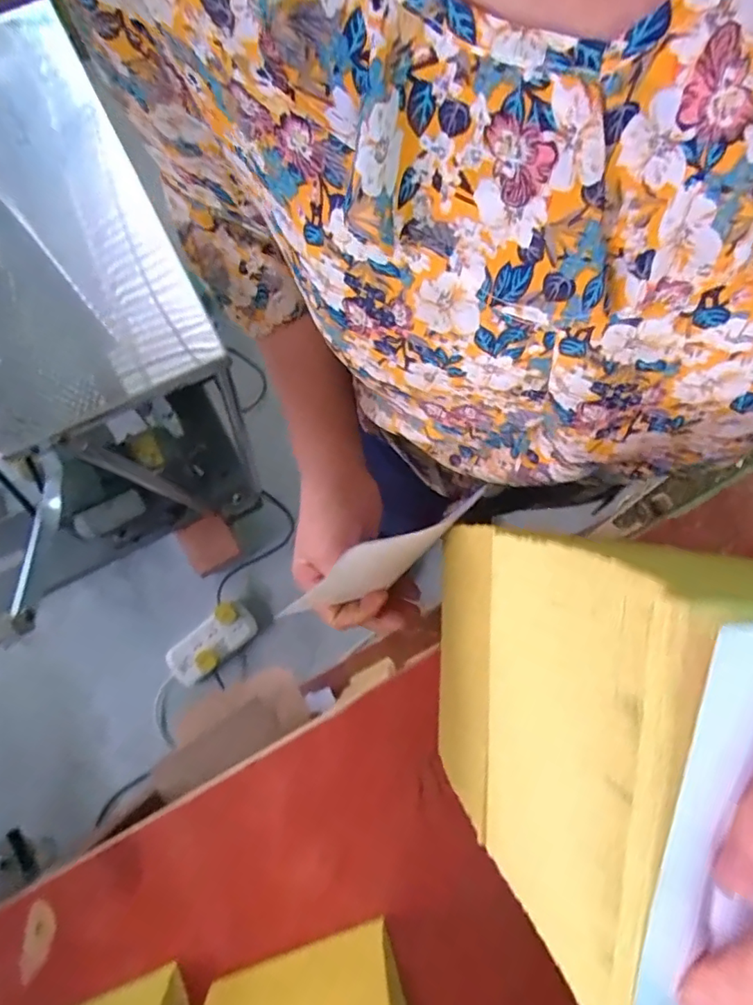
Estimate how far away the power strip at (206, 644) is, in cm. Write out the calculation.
Edge pixels: (172, 677), (248, 610)
Real size ~ 23.6 cm
Size in pixels = sqrt((248 - 172)**2 + (677 - 610)**2) = 101 px
Focal length ~ 540 px
Distance from the camera = focal length * real size / size in pixels = 540 * 23.6 / 101 = 126.2 cm
